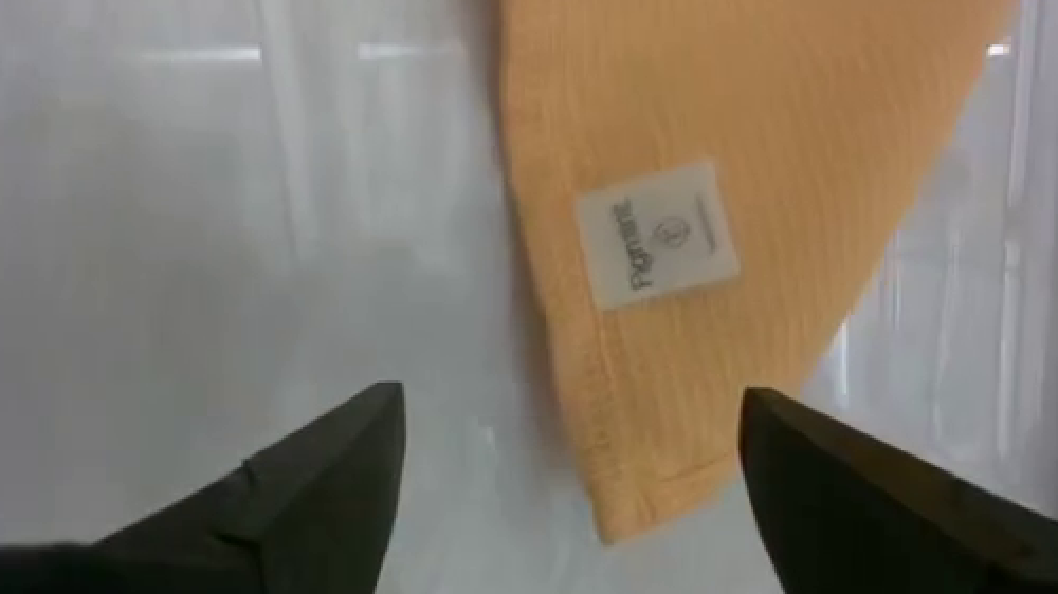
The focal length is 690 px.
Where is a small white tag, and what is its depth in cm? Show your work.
Pixel: (646, 206)
Opposite edges: (641, 179), (670, 291)
Span in pixels = √((670 - 641)² + (291 - 179)²) = 116 px
Physical span ≈ 2.6 cm
Depth = focal length × physical span / span in pixels = 690 × 2.6 / 116 = 15.5 cm
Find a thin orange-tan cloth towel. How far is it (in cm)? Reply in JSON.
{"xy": [745, 45], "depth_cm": 16.2}
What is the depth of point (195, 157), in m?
0.126
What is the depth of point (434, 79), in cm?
14.5
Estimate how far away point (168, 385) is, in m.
0.128
